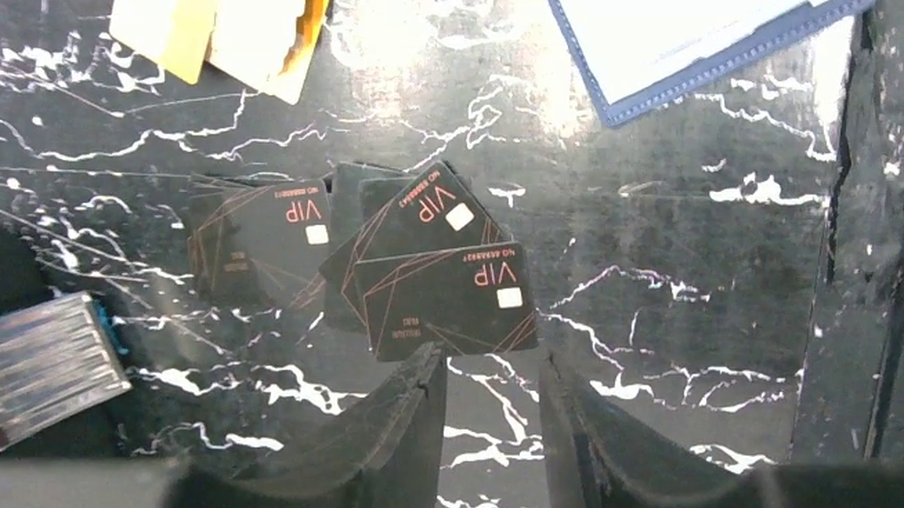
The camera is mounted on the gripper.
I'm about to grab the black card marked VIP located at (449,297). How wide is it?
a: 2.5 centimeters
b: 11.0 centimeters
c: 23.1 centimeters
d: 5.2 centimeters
d
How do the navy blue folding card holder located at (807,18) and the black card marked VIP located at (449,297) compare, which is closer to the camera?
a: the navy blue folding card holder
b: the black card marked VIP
a
